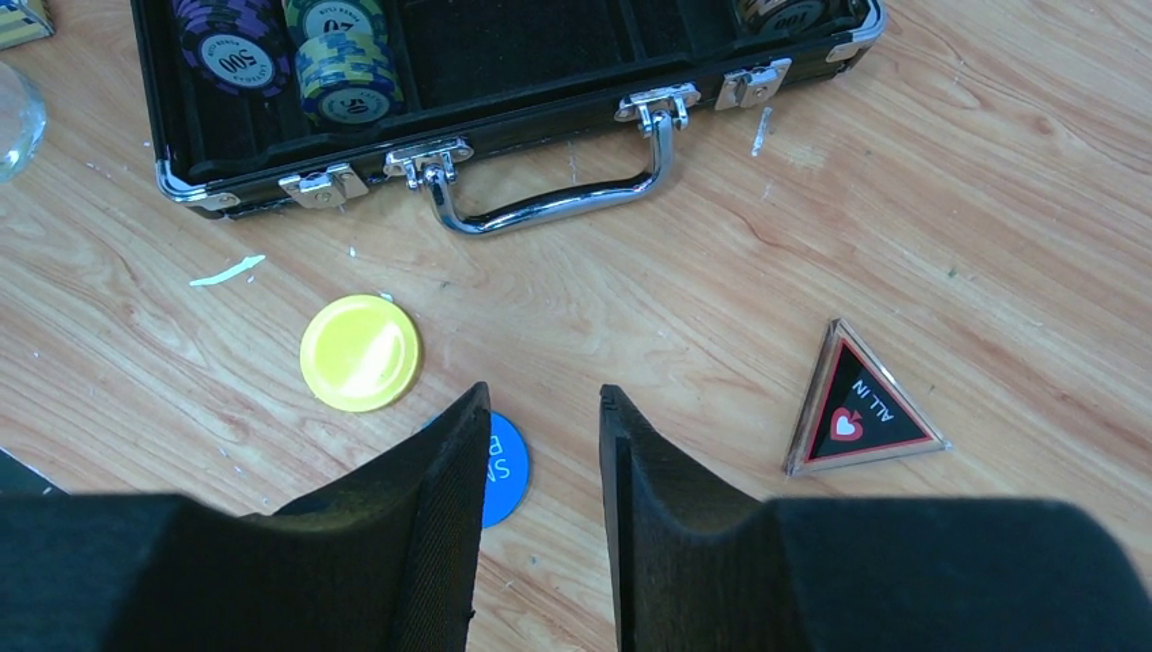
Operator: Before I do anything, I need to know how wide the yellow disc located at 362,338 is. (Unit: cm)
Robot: Probably around 5 cm.
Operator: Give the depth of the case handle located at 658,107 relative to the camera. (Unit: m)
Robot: Around 0.24 m.
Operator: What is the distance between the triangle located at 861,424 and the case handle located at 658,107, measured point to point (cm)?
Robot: Around 16 cm, point to point.
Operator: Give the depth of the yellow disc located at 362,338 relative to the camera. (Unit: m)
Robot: 0.25 m, roughly.
